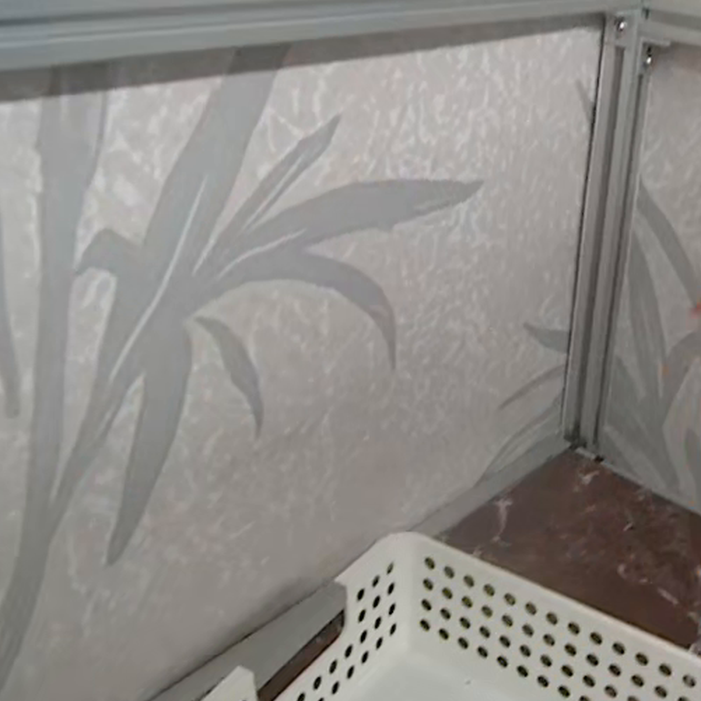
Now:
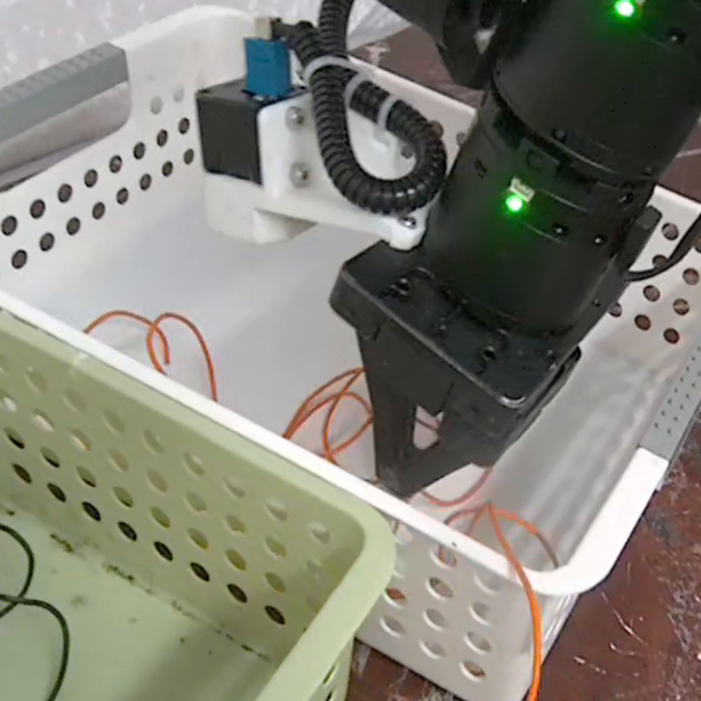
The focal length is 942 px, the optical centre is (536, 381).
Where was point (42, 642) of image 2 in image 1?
out of view
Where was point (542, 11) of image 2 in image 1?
moved
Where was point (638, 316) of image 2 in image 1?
out of view
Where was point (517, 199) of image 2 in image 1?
moved
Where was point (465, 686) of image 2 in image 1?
out of view
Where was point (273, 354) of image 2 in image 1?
out of view
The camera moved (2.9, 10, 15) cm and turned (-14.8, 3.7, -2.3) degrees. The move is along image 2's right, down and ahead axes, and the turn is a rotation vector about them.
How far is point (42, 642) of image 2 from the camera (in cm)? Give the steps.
Same point in image 1: out of view, so can't triangulate
Depth ~ 30.5 cm
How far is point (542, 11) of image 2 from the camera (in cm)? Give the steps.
Same point in image 1: it moved, so can't triangulate
Depth ~ 23.9 cm
